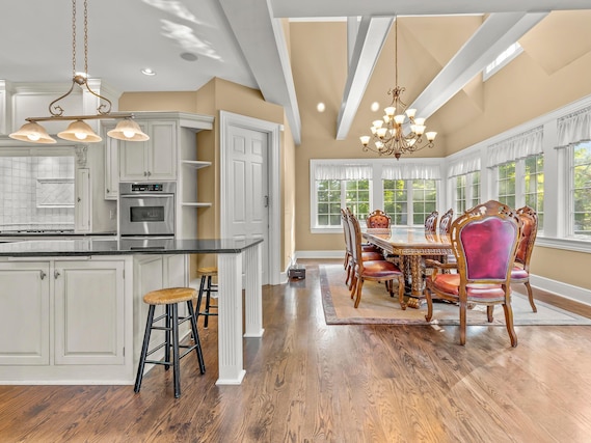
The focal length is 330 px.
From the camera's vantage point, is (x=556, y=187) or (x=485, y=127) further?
(x=485, y=127)

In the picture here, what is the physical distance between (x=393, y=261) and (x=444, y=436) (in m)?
2.70

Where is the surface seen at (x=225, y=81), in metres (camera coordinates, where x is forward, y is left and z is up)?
(4.54, 0.93, 1.90)

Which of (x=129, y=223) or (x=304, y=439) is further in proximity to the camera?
(x=129, y=223)

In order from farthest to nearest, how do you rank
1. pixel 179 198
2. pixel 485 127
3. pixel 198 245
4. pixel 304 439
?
pixel 485 127 → pixel 179 198 → pixel 198 245 → pixel 304 439

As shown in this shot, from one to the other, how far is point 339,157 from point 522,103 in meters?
3.80

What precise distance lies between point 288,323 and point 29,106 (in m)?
4.44

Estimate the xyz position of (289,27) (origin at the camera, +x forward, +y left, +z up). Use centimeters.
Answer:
(566, 10, 329)

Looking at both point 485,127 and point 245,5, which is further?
point 485,127

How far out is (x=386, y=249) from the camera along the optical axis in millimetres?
3509

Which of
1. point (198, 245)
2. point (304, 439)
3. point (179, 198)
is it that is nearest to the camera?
point (304, 439)

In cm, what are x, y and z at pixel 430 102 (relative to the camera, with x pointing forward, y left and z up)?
(558, -230, 203)

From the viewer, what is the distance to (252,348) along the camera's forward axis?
2.65 metres

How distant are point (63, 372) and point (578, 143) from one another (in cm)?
556

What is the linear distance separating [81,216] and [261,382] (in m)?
3.55

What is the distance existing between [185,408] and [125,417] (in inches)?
11.8

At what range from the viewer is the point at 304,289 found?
464cm

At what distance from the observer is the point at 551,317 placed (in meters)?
3.23

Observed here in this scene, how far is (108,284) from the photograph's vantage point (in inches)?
83.4

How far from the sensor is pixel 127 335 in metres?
2.12

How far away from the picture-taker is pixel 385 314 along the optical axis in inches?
135

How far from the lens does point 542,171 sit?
4.59 metres

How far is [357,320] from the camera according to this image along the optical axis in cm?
325
